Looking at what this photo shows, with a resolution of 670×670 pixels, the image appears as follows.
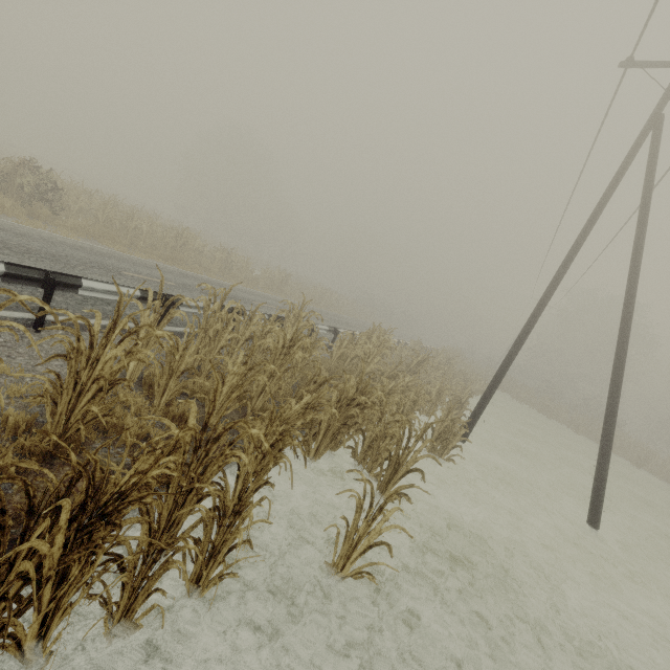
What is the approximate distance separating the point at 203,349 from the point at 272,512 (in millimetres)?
3155

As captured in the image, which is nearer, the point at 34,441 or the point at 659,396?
the point at 34,441

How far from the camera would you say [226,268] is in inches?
869

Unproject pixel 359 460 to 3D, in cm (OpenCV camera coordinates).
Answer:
(47, 237, 636)

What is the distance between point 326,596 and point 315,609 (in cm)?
24

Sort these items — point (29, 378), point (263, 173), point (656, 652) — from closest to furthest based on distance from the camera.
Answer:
point (29, 378) → point (656, 652) → point (263, 173)

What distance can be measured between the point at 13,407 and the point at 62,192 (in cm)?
1463

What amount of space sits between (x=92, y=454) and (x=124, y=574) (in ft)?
3.19

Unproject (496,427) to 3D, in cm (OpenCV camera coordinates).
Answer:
(907, 519, 1878)

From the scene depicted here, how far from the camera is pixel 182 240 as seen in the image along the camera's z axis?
17703 millimetres

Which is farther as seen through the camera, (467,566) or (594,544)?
(594,544)

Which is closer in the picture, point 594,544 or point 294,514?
point 294,514

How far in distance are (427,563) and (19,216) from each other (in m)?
15.7

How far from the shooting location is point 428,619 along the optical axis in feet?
13.7

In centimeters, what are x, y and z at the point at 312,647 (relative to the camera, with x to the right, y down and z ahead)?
(-22, 301, 323)

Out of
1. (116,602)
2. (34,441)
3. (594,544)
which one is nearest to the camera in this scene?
(116,602)

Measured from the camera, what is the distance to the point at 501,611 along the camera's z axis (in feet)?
16.1

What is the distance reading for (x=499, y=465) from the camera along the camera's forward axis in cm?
1202

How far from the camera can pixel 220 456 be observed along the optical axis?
2.96 meters

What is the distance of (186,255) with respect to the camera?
18.3 metres

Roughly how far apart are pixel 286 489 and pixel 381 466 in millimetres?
1691
